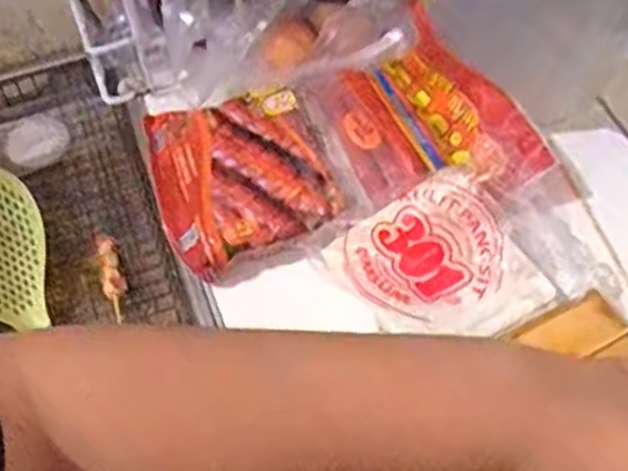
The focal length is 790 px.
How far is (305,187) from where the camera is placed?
19.73 inches

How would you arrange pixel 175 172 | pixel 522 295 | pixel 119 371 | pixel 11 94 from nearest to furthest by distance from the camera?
pixel 119 371 → pixel 522 295 → pixel 175 172 → pixel 11 94

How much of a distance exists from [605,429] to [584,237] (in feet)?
0.676

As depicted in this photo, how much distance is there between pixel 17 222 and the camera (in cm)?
75.8

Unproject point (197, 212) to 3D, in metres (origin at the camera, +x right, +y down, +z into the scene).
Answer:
(-0.074, -0.015, 0.500)

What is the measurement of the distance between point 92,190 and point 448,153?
427 millimetres

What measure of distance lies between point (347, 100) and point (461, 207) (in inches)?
4.45

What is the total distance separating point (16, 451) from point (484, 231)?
0.297 metres

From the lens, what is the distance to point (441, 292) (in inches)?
18.17

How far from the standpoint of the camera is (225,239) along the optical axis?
0.487 meters

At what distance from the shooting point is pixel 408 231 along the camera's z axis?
46.5 centimetres

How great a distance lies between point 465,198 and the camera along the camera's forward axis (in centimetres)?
45.8

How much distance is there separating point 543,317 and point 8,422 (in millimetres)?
309

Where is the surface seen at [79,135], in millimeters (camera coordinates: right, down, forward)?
(-255, -109, 845)

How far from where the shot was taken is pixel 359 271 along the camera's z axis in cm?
45.9

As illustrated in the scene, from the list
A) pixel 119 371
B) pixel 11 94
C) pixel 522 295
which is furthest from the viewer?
pixel 11 94

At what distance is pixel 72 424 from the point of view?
252 mm

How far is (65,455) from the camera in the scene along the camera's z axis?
9.91 inches

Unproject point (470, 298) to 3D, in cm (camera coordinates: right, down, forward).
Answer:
(9.0, 3.7, 45.8)

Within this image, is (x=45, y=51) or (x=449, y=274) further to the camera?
(x=45, y=51)

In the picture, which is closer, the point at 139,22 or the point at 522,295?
the point at 522,295

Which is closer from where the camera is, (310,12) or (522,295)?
(522,295)

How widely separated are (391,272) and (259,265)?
0.284ft
